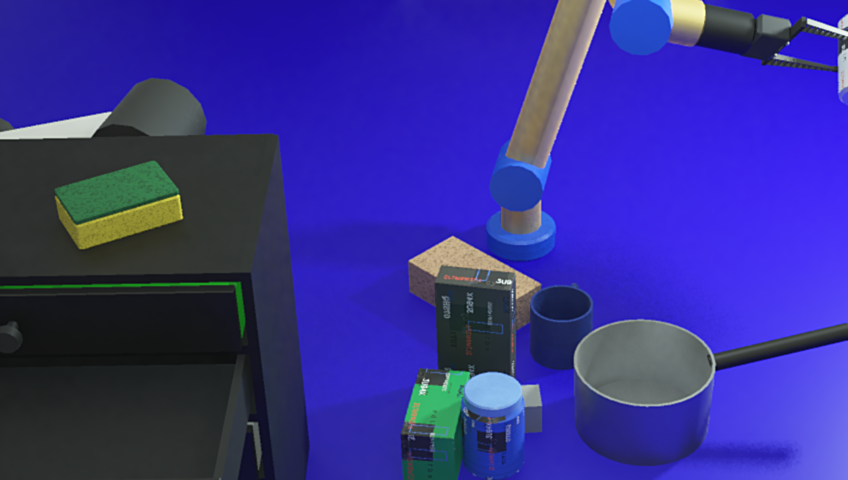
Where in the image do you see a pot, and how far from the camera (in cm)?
(660, 377), 200.0 cm

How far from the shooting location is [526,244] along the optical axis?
2.230 m

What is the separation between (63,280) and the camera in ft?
4.858

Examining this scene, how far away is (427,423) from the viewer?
1.836 meters

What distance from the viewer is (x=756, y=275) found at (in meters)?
2.200

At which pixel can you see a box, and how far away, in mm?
(476,320), 1920 mm

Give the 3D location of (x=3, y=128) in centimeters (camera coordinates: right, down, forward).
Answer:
(-50.3, -13.3, 187.0)

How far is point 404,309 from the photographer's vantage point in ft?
7.095

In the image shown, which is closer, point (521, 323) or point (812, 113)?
point (521, 323)

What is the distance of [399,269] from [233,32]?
0.857 meters

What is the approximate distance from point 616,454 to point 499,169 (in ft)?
1.577

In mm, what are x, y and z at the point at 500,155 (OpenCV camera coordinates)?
(109, -120, 2225)

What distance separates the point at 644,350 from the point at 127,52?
1.294 metres

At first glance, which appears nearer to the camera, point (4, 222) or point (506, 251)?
point (4, 222)

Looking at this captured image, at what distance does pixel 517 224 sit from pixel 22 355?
891 millimetres

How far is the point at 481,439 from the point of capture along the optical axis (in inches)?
71.99

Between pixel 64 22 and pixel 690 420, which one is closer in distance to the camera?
pixel 690 420

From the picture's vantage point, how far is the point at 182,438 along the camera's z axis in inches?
60.39

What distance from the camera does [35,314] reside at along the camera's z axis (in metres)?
1.489
